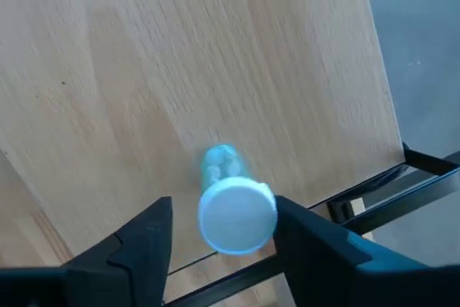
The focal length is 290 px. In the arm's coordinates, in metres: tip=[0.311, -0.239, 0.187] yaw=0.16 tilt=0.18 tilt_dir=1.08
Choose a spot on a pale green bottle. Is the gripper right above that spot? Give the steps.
Pale green bottle: at (233, 204)
Going straight down, the gripper lands at: (226, 206)
Offset right in the picture ≈ -0.003 m
Offset up in the picture ≈ 0.009 m
Picture right, in the arm's axes = (cos(yaw), sin(yaw)) = (cos(0.16), sin(0.16)) = (0.987, 0.159)
Picture up, in the arm's axes = (-sin(yaw), cos(yaw)) = (-0.159, 0.987)
Move = offset right × picture right + offset up × picture up = -0.003 × (0.987, 0.159) + 0.009 × (-0.159, 0.987) = (-0.004, 0.008) m
Target = tip + move = (0.311, -0.239) + (-0.004, 0.008) = (0.307, -0.231) m
Length of the move = √((-0.004)² + 0.008²) = 0.009 m
Lined up (within 0.02 m)? 0.009 < 0.02, so yes
